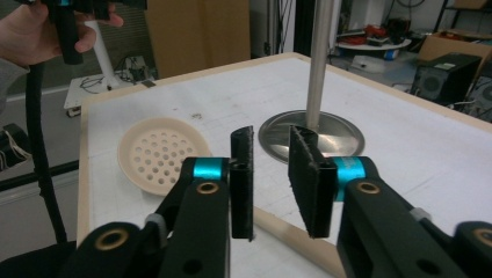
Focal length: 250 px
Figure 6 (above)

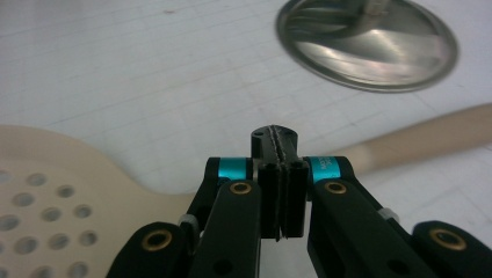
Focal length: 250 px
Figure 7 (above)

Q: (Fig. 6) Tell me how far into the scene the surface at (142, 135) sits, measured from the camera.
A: 296 mm
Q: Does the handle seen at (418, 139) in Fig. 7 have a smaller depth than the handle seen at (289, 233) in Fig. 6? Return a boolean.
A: True
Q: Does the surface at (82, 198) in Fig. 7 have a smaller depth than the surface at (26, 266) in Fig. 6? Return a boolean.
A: True
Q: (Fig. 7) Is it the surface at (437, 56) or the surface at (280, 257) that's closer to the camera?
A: The surface at (280, 257)
